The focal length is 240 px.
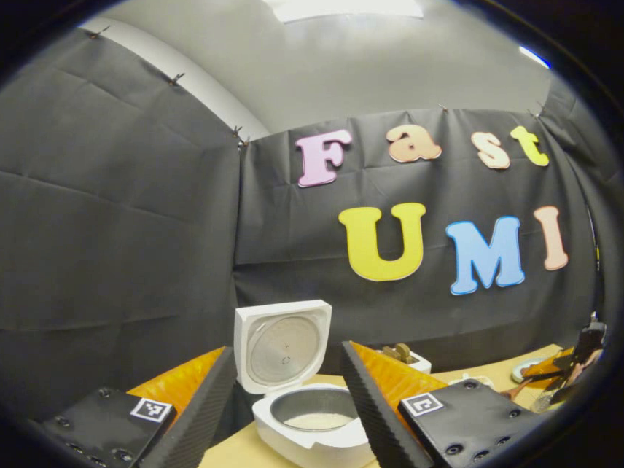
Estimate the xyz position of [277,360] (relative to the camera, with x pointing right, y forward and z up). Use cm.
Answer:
(-7.1, 45.0, -32.5)

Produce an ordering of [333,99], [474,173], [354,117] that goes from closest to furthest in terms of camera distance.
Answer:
1. [474,173]
2. [354,117]
3. [333,99]

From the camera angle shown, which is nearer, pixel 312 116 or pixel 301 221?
pixel 301 221

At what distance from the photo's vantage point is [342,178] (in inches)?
40.13

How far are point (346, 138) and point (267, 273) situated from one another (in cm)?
83.4

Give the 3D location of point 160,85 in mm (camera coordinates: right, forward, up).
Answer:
(-613, 636, 743)

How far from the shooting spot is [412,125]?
0.981m

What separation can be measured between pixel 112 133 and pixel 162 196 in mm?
331

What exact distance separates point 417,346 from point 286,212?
2.830 feet

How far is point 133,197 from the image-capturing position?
569mm

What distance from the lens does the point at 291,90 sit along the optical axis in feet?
6.780

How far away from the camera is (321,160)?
42.68 inches

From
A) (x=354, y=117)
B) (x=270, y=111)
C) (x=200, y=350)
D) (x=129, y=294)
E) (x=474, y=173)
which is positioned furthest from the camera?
(x=270, y=111)

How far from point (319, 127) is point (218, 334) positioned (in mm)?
1275

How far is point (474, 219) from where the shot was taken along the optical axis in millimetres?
804

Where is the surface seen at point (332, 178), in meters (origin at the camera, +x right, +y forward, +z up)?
(0.098, 1.034, 0.285)

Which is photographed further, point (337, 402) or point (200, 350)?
point (200, 350)

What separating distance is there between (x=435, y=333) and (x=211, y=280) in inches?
37.53

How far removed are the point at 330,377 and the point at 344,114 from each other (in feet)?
9.315

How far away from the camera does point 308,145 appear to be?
1133 mm

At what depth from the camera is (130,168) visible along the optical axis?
0.558m

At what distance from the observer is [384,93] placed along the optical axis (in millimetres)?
1985

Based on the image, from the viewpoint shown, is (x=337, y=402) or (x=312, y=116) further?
(x=312, y=116)
